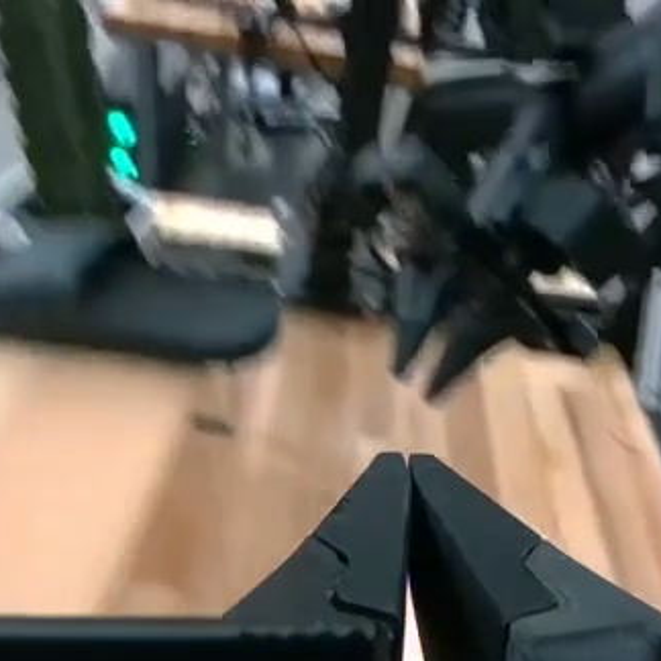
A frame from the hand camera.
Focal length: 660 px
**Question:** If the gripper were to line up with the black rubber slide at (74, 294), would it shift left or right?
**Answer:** left

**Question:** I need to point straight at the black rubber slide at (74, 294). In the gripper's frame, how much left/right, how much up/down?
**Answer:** left 8.0 inches, down 1.8 inches

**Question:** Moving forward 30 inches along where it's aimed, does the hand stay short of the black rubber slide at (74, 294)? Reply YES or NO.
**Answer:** NO

